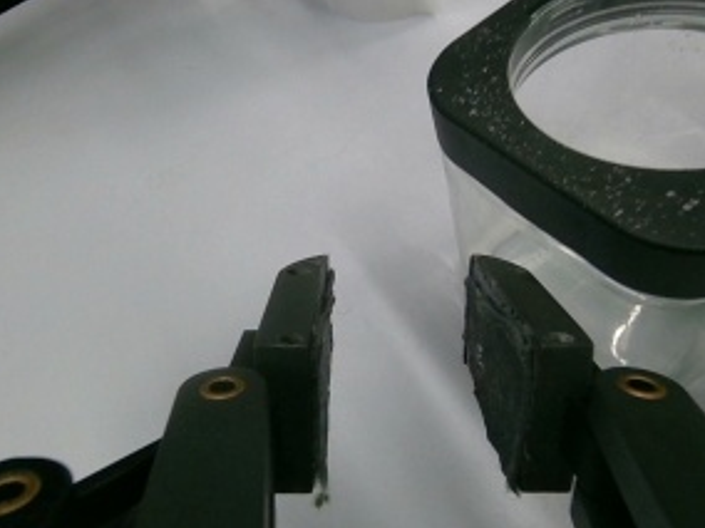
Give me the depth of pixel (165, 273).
21.2 centimetres
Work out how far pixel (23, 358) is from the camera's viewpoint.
20.7 centimetres
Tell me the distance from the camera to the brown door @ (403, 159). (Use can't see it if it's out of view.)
can't see it
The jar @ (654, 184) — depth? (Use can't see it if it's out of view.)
8.4 centimetres
